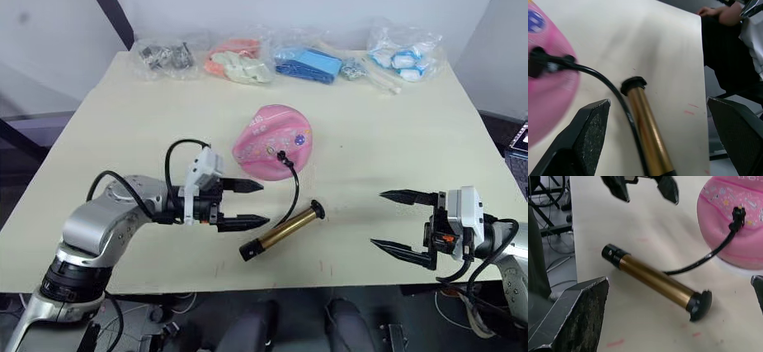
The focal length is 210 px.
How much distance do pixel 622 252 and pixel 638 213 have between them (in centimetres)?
20.1

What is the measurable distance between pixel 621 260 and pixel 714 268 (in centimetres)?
15.1

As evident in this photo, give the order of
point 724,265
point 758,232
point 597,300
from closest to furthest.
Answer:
point 597,300 → point 758,232 → point 724,265

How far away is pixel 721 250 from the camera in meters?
0.295

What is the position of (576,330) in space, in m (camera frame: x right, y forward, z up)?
(-0.022, 0.066, -0.021)

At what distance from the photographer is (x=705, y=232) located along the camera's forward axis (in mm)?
322

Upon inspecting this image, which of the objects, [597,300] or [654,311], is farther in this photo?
[654,311]

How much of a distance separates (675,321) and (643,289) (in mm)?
71

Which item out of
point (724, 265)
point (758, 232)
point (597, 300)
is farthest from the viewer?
point (724, 265)

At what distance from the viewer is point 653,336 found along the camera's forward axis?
0.245 meters

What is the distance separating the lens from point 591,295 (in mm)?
80

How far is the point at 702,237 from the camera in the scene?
1.363ft

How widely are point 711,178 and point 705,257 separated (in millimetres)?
150

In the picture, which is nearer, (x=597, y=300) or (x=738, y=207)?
(x=597, y=300)

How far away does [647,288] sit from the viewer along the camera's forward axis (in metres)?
0.309

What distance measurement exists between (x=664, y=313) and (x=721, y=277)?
115 mm

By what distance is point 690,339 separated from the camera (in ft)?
0.788

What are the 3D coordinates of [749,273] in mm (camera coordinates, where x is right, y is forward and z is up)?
(168, 324, -16)

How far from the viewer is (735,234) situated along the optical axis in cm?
27.9

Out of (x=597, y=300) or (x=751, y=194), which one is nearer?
(x=597, y=300)

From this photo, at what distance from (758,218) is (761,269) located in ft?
0.306

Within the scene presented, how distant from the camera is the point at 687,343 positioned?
0.774ft

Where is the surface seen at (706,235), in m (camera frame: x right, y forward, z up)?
(0.096, 0.322, 0.046)
